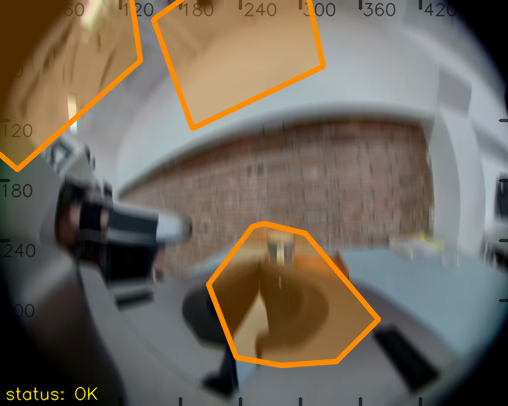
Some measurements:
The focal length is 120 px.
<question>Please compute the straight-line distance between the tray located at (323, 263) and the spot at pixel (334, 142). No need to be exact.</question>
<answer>56 centimetres.</answer>
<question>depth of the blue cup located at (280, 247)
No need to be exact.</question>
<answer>28 centimetres.</answer>
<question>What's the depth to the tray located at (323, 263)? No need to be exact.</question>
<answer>30 centimetres.</answer>
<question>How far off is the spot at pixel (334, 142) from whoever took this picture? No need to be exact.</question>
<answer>51 centimetres.</answer>
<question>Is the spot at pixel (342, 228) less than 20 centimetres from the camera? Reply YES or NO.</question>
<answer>NO.</answer>
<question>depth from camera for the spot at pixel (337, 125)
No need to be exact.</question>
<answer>49 centimetres.</answer>
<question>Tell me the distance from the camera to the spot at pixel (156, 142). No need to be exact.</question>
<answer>90 centimetres.</answer>
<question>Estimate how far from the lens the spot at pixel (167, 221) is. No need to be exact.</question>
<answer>9 centimetres.</answer>
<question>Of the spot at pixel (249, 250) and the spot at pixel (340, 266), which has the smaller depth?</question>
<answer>The spot at pixel (340, 266).</answer>
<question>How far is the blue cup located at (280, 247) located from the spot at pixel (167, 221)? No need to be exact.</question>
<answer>25 centimetres.</answer>
